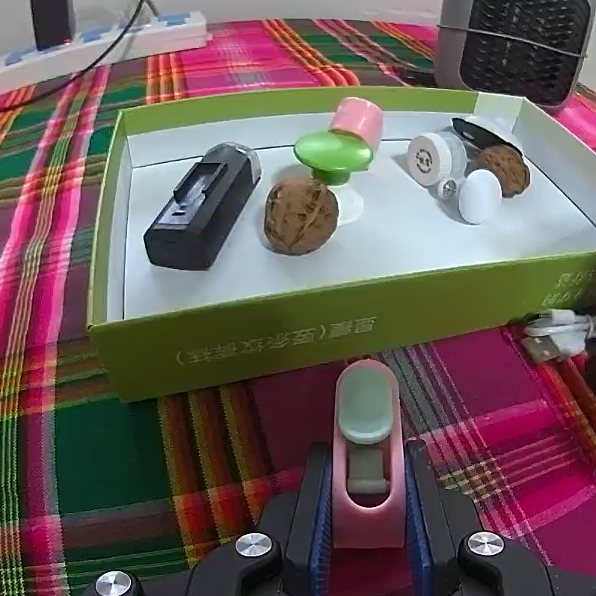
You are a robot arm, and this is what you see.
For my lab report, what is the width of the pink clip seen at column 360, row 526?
0.017 meters
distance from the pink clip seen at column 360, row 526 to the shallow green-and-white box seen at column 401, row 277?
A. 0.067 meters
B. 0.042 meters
A
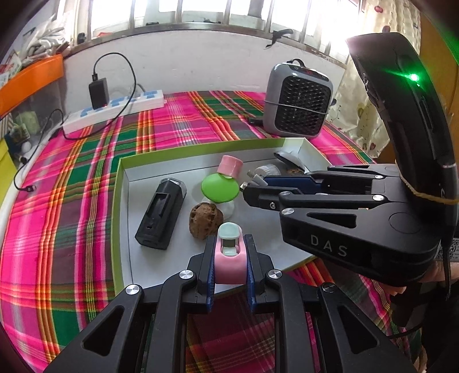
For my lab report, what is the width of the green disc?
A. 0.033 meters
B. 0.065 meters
A
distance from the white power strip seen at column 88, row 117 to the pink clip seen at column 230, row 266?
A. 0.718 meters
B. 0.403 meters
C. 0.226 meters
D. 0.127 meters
B
